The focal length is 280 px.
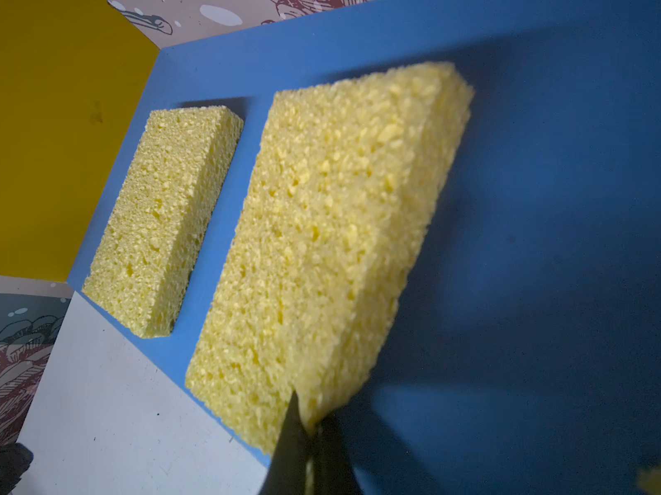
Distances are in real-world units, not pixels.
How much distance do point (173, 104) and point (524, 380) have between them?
24.7 centimetres

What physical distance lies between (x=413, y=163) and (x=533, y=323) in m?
0.054

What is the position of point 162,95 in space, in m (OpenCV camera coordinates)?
(-0.134, -0.113, 0.210)

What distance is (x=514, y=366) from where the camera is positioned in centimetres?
8.3

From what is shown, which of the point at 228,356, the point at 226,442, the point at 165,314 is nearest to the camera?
the point at 228,356

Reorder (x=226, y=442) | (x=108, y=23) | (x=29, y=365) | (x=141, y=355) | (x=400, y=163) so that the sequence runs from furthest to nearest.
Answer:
1. (x=29, y=365)
2. (x=141, y=355)
3. (x=226, y=442)
4. (x=108, y=23)
5. (x=400, y=163)

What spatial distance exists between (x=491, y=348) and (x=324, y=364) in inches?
1.95

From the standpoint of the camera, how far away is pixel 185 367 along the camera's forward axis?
0.134 m

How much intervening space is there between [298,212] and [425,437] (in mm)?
77

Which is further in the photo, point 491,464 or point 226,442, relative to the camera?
point 226,442

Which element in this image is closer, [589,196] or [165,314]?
[589,196]

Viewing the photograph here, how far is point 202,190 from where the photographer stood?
14.4 centimetres

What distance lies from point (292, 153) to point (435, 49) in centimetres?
7.3

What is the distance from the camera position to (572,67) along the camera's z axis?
0.310 ft

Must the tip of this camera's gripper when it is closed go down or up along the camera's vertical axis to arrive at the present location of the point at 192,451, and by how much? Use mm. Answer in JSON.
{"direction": "down", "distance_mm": 157}

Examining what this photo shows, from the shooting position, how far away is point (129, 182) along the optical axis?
0.557 ft

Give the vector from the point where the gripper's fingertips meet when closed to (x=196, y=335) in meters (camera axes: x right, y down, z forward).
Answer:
(-0.061, -0.008, 0.040)

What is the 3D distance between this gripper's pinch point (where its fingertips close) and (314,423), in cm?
1.8

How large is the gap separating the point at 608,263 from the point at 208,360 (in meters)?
0.132

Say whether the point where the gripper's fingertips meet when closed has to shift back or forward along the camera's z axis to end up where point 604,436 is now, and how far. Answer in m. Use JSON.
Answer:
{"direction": "back", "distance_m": 0.022}

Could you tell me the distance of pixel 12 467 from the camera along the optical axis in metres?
0.158

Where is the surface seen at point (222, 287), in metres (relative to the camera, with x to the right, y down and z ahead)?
(-0.046, 0.016, 0.113)

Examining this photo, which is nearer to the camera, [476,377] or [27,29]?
[476,377]

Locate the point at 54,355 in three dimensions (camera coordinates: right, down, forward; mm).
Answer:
(-488, 178, 455)

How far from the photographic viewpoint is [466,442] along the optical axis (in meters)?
0.083

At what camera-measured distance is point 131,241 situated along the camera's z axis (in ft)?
0.504

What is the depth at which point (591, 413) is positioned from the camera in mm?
75
